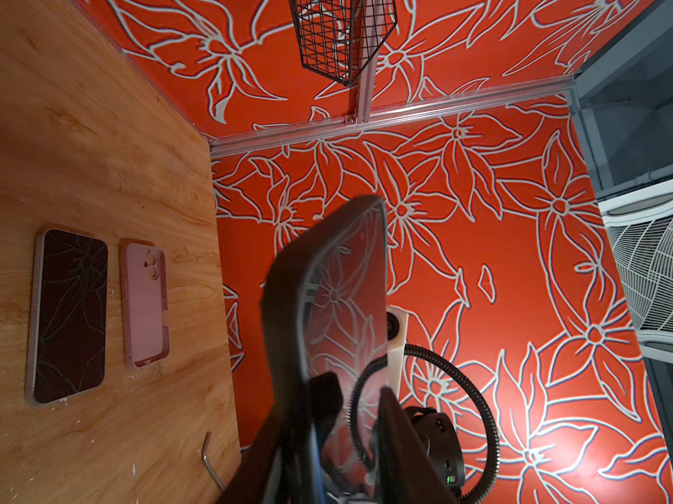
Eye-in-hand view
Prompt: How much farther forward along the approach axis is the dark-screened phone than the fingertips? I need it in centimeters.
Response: 15.8 centimeters

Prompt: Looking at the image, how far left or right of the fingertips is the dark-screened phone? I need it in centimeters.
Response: left by 25.2 centimeters

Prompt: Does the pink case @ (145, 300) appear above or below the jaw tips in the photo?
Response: above

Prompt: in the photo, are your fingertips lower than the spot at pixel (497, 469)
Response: no

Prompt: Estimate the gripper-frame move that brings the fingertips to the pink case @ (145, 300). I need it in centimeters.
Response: left by 24.8 centimeters, down by 15.2 centimeters, forward by 25.3 centimeters

